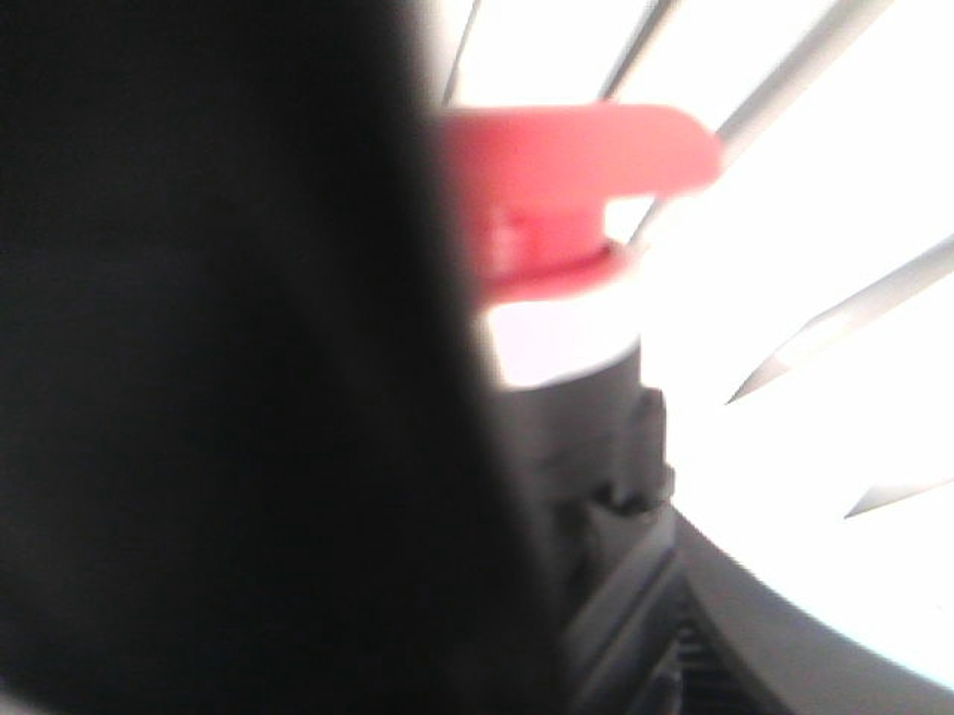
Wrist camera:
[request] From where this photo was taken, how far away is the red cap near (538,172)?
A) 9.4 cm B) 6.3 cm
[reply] B
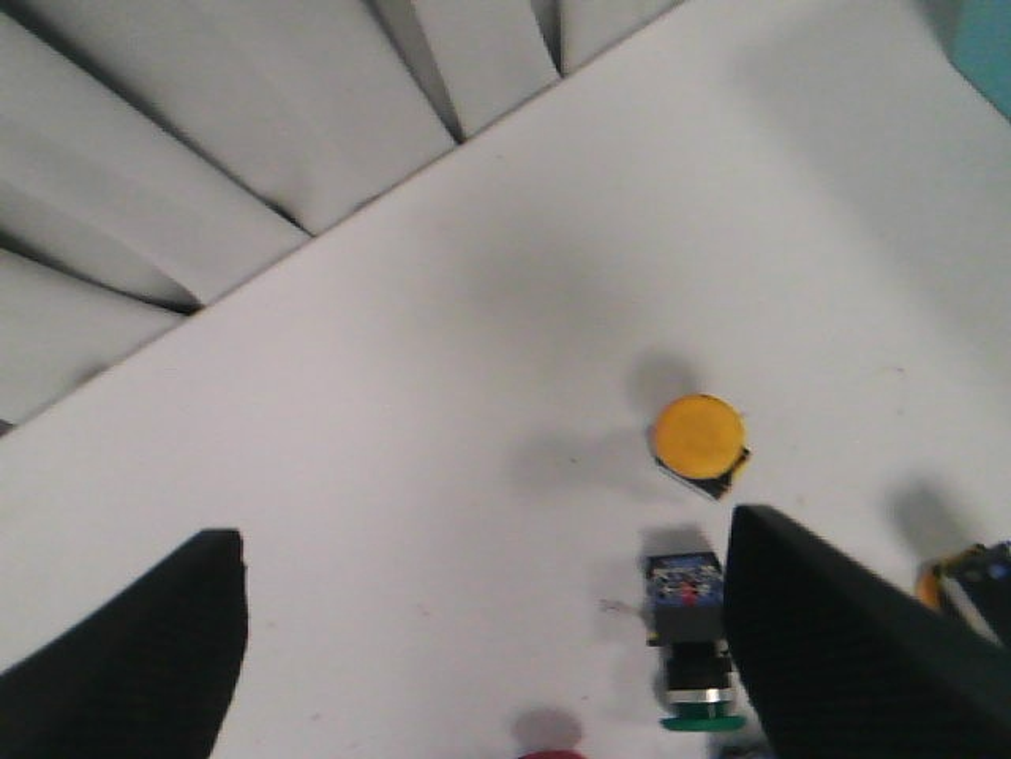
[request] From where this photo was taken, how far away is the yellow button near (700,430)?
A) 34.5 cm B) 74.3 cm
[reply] A
